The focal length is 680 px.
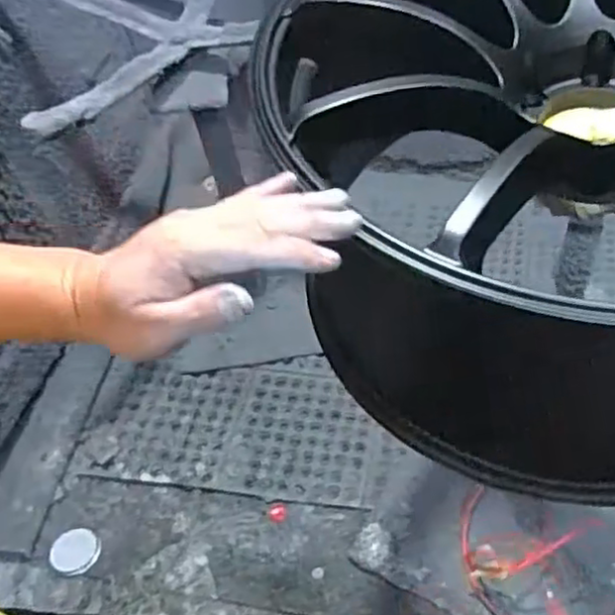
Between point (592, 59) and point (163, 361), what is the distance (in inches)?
52.11

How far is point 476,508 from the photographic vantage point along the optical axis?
1311 mm

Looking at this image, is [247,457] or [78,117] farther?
[247,457]

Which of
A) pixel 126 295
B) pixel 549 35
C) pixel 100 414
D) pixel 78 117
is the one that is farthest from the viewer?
pixel 100 414

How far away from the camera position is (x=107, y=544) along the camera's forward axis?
4.863ft

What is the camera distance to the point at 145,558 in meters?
1.453

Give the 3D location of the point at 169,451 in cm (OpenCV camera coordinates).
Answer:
(-29.5, 32.4, 158.5)

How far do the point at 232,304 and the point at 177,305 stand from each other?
0.032 metres

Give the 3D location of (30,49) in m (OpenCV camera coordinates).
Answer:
(-0.559, -0.536, 1.558)

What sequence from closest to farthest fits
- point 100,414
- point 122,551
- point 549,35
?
point 549,35 → point 122,551 → point 100,414

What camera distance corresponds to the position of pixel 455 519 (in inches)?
52.18

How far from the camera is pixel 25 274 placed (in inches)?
16.87

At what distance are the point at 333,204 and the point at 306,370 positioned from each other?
1271 mm

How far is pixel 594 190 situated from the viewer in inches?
20.37

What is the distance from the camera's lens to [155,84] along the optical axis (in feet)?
4.233

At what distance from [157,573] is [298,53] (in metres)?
1.144

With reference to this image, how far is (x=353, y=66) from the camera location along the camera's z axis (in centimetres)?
63.4

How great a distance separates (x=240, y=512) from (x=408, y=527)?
0.362 m

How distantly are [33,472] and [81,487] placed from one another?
0.364 feet

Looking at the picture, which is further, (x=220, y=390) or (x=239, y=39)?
(x=220, y=390)

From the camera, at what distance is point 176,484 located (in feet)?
5.015

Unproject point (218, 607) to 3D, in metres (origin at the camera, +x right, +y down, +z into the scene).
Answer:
(-0.164, 0.586, 1.351)

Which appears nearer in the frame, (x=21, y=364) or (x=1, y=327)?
(x=1, y=327)
